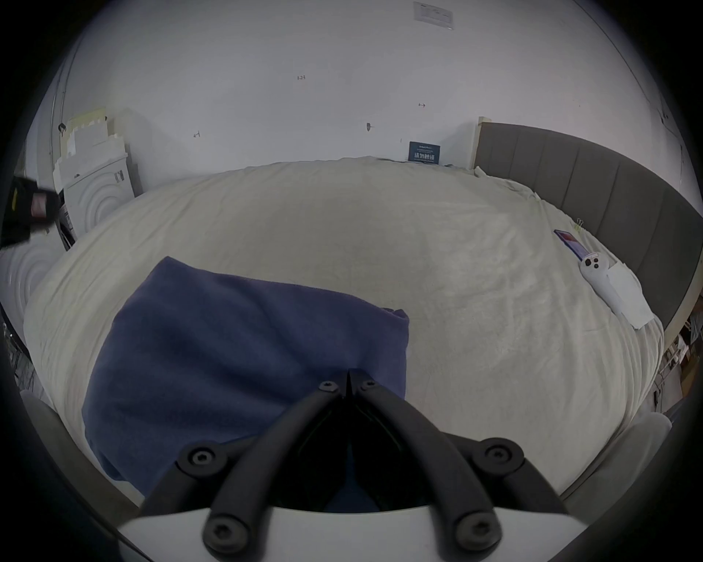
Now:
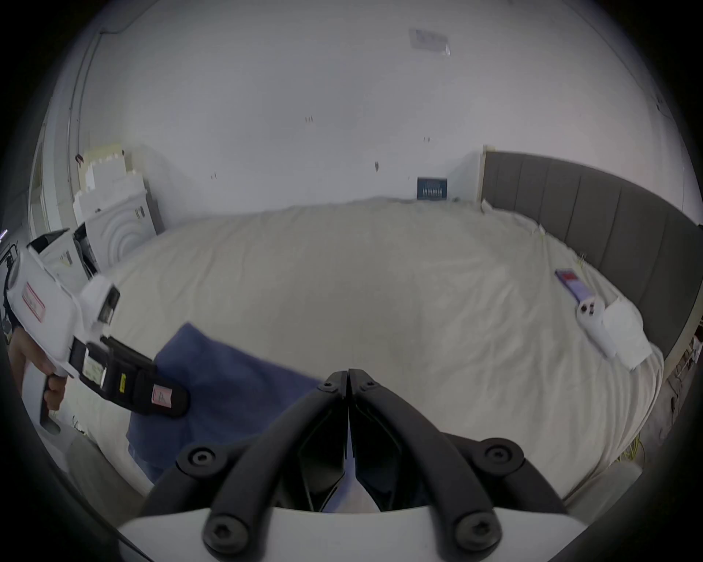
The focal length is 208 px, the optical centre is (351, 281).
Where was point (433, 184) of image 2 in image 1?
[425, 149]
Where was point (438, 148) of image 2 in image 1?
[433, 114]
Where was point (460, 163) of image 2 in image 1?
[454, 131]
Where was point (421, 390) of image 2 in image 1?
[440, 314]
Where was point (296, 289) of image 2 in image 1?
[281, 218]
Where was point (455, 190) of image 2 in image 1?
[448, 157]
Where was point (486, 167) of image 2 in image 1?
[480, 136]
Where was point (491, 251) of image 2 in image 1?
[489, 203]
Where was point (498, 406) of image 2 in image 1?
[527, 337]
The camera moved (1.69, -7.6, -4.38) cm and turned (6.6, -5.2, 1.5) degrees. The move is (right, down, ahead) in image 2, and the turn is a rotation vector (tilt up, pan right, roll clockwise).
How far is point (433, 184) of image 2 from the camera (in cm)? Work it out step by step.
In image 1: (425, 149)
Lens distortion: too large to triangulate
Estimated depth ≈ 101.2 cm
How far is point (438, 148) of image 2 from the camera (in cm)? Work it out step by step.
In image 1: (433, 114)
Lens distortion: too large to triangulate
Estimated depth ≈ 90.0 cm
